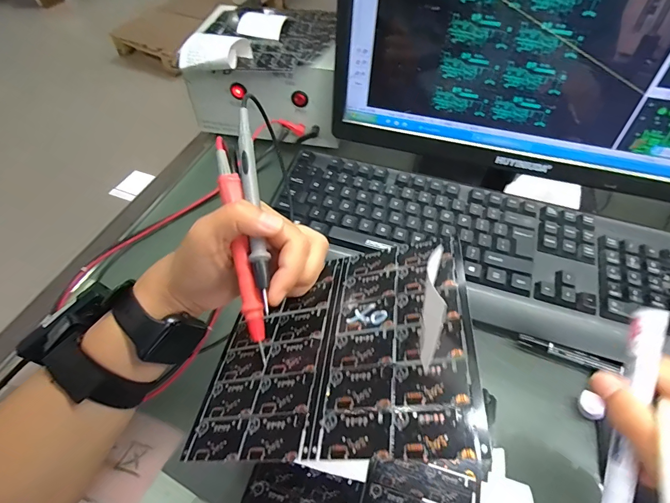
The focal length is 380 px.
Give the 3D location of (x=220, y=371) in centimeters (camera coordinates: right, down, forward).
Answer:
(-7.8, 8.1, 25.6)

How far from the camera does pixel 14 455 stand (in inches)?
9.59

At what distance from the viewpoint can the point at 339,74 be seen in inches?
16.38

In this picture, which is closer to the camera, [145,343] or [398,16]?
[145,343]

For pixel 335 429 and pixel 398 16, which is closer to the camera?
pixel 335 429

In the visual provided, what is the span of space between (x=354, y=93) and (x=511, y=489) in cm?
40.1

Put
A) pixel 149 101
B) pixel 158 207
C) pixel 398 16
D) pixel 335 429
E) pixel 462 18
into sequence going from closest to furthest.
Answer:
pixel 335 429, pixel 462 18, pixel 158 207, pixel 398 16, pixel 149 101

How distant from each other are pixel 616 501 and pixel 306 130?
18.50 inches

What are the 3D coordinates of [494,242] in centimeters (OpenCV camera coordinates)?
(16.7, -0.9, 39.6)

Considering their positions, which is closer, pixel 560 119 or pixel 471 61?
pixel 471 61

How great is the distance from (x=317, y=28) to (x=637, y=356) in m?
0.475

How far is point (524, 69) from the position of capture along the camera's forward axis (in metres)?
0.360

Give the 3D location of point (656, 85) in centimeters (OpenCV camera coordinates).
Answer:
(28.8, -14.8, 33.7)

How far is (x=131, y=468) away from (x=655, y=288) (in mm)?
495

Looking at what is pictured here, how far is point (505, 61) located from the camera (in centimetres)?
36.1

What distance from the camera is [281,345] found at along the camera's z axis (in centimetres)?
24.6

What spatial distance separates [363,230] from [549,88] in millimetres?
227

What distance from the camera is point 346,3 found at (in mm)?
364

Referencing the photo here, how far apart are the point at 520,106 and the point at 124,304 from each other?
40.5 centimetres

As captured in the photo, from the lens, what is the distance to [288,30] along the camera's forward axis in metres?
0.466

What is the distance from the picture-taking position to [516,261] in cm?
38.6

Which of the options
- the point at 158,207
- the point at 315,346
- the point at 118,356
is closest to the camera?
the point at 315,346

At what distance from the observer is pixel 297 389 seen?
8.51 inches
